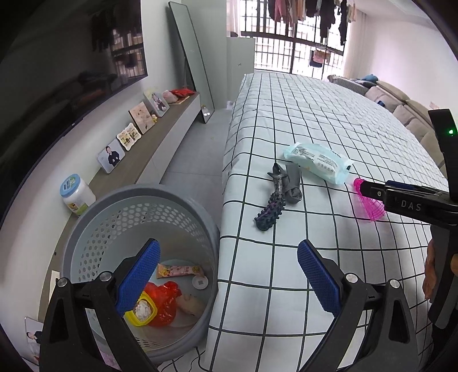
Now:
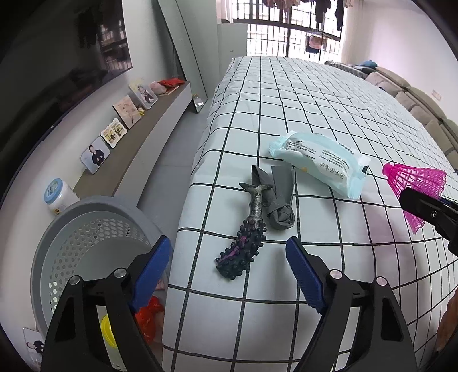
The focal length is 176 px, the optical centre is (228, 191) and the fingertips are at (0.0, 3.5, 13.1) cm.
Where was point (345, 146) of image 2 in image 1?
[335, 152]
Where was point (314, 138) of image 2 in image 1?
[313, 147]
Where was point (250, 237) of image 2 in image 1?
[277, 203]
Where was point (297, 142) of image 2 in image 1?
[302, 149]
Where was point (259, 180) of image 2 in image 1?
[279, 171]
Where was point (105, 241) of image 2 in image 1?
[133, 227]
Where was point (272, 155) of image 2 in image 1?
[286, 158]
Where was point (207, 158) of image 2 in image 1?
[240, 158]
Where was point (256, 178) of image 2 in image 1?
[276, 171]
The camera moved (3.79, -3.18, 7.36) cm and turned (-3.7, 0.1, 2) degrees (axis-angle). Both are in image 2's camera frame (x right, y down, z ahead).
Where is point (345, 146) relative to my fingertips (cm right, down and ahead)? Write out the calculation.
In image 1: (335, 152)
Lens distortion: too large to triangulate
Estimated depth ≈ 14.6 cm
Right of the camera ≈ 11.8 cm
Down from the camera ≈ -4.6 cm
From the fingertips = (right, down, depth) - fingertips = (11.8, -4.6, 14.6) - (0.0, 3.5, 13.1) = (11.8, -8.1, 1.5) cm
Between the fingers? no
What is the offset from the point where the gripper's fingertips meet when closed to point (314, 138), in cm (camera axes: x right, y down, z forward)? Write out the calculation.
In image 1: (313, 147)
Lens distortion: too large to triangulate
Estimated depth ≈ 15.5 cm
Right of the camera ≈ 8.5 cm
Down from the camera ≈ -5.2 cm
From the fingertips = (right, down, depth) - fingertips = (8.5, -5.2, 15.5) - (0.0, 3.5, 13.1) = (8.5, -8.7, 2.4) cm
Between the fingers? no
